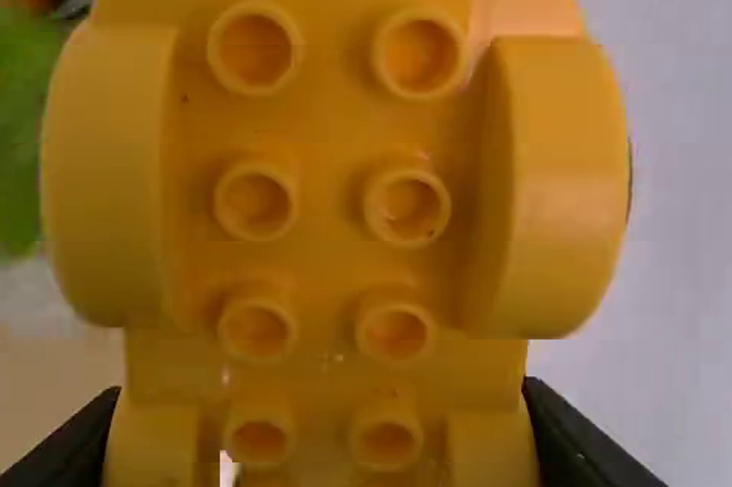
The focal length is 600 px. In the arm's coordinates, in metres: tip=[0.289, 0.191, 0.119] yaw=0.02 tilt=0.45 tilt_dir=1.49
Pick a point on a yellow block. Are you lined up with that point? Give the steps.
Yellow block: pixel (331, 185)
Where the gripper would land: (322, 415)
Offset right in the image ~ 0.001 m
Offset up in the image ~ 0.036 m
Image right, in the arm's axes = (cos(yaw), sin(yaw)) = (cos(0.02), sin(0.02)) = (1.000, 0.020)
Image up, in the arm's axes = (-sin(yaw), cos(yaw)) = (-0.020, 1.000)
Move = offset right * image right + offset up * image up = 0.001 * (1.000, 0.020) + 0.036 * (-0.020, 1.000) = (0.000, 0.036) m
Goal = tip + move = (0.289, 0.191) + (0.000, 0.036) = (0.289, 0.227) m
Distance to move = sqrt(0.000**2 + 0.036**2) = 0.036 m
Lined up (within 0.02 m)? 0.036 >= 0.02, so no
